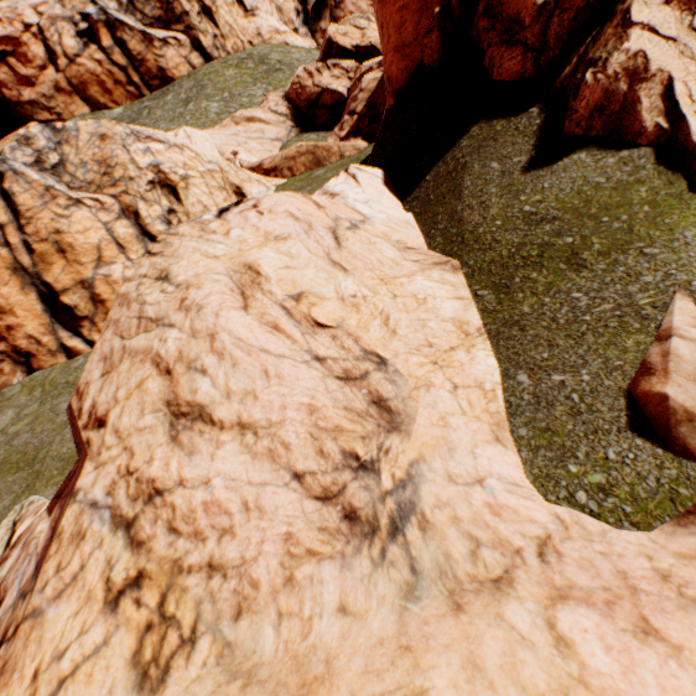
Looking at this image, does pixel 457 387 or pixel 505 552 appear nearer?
pixel 505 552

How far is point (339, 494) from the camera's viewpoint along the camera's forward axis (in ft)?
9.75

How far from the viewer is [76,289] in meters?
15.1

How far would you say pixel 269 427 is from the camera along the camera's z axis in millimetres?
3117

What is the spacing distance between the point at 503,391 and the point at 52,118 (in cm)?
6122

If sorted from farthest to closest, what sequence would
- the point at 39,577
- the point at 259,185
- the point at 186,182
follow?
1. the point at 259,185
2. the point at 186,182
3. the point at 39,577

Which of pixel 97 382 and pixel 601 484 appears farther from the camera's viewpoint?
pixel 97 382

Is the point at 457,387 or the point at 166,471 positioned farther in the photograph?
the point at 457,387

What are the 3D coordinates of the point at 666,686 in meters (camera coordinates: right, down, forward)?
(1.46, 1.55, 1.86)

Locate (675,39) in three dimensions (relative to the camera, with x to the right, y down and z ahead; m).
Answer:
(3.80, -3.59, 4.56)

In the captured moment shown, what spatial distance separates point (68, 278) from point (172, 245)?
1396 cm

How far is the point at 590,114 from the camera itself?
4642mm

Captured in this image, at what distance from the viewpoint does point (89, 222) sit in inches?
598

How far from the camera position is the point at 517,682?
190 centimetres

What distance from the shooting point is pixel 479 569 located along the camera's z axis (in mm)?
2610

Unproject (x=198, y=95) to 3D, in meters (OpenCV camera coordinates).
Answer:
(-15.57, -26.32, 40.64)

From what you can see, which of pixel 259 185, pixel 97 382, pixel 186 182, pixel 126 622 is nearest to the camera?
pixel 126 622

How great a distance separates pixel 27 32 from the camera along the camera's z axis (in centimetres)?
4272

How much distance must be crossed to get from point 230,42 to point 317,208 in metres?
64.1

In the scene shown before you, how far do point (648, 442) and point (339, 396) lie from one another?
7.57ft

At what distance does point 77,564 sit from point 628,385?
430 centimetres

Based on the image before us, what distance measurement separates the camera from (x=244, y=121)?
31.4 m

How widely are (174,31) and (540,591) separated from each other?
63.8m
